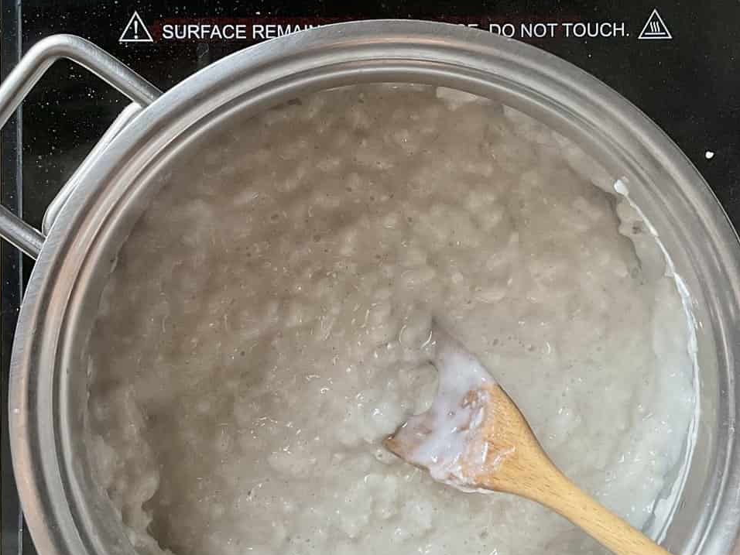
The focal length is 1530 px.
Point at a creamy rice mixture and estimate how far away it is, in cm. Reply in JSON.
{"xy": [347, 359], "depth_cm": 60.1}
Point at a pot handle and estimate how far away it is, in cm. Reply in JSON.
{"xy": [11, 104], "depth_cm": 53.1}
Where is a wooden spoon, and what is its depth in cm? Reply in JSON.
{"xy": [525, 470], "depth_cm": 56.1}
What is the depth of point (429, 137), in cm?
57.9
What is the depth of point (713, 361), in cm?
54.5
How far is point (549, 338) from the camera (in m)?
0.600
